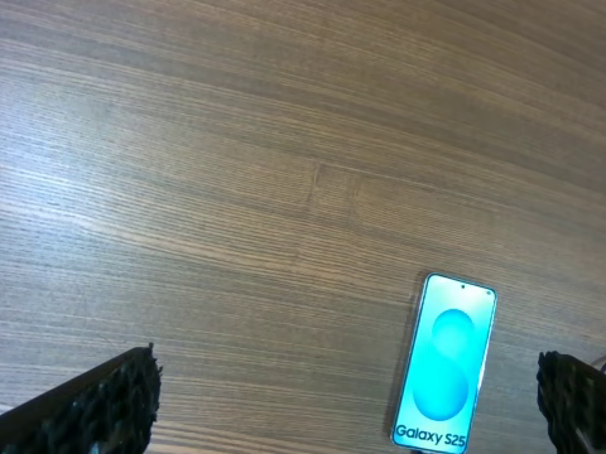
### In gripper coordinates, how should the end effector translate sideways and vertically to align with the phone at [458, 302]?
9.0 cm to the right and 14.4 cm down

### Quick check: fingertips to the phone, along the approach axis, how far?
22.4 cm

